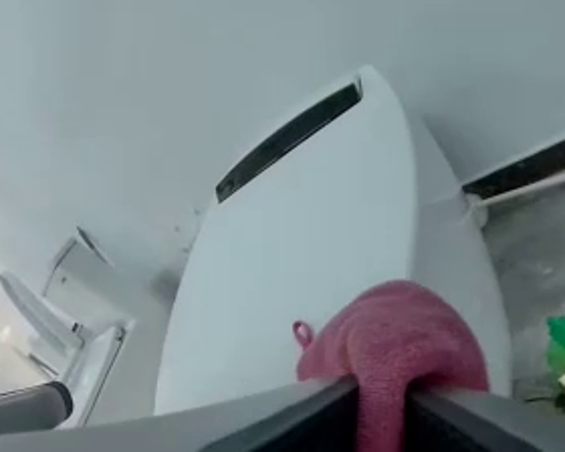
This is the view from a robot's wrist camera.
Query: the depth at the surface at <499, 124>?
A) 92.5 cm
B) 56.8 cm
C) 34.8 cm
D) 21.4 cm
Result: B)
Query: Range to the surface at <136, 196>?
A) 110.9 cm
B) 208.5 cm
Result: A)
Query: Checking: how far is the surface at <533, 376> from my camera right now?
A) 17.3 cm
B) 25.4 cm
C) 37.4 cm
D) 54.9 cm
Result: C)
